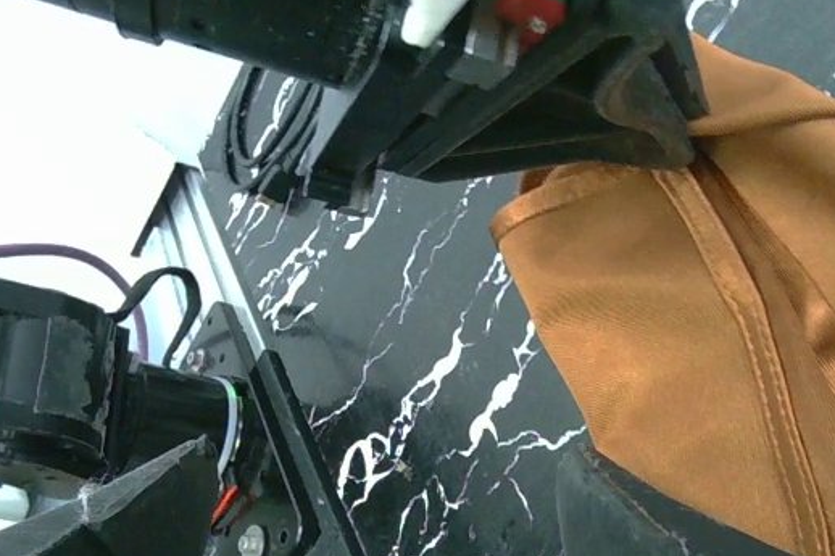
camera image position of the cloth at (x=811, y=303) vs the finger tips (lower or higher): higher
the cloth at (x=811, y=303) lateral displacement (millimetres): 101 right
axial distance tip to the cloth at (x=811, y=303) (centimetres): 3
